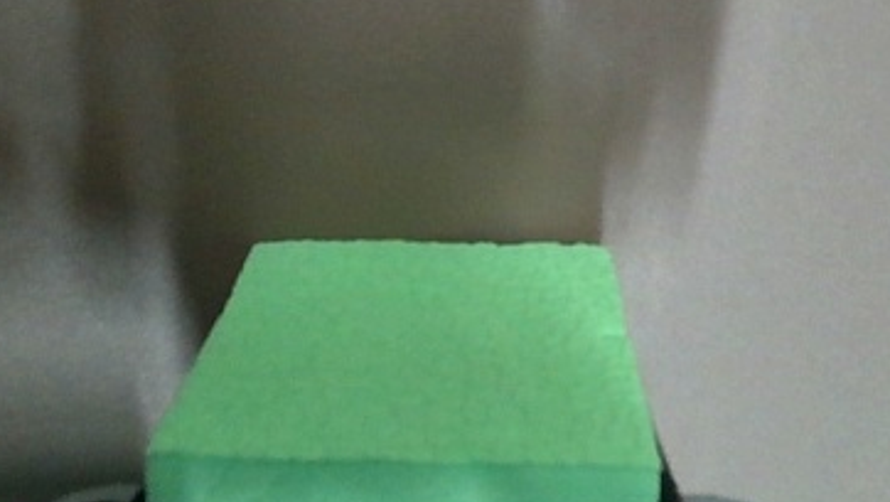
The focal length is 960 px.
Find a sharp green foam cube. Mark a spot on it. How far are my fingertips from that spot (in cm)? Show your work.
Where the fingertips would meet: at (427, 472), depth ≈ 16.4 cm
Sharp green foam cube: at (406, 458), depth ≈ 10.8 cm
Ahead = object depth − fingertip depth = 10.8 − 16.4 = -5.6 cm
Right of the fingertips ≈ 0.1 cm
Down from the fingertips ≈ -2.3 cm
Total distance = √(ahead² + right² + down²) = √((-5.6)² + 0.1² + (-2.3)²) = 6.1 cm
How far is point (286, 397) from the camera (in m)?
0.12
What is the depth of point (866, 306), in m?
0.18
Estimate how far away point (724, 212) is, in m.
0.17
